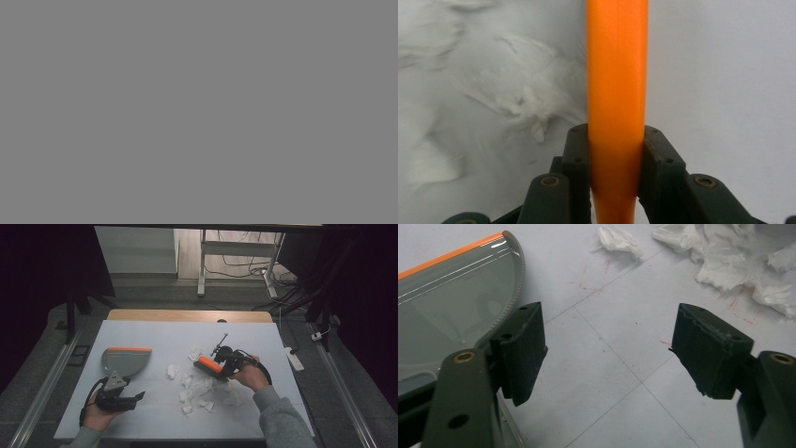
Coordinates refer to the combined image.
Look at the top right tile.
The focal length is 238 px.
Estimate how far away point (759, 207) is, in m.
0.166
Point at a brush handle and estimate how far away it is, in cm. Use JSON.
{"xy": [617, 109], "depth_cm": 8.4}
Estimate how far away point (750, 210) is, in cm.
16.6
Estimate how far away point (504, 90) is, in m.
0.154
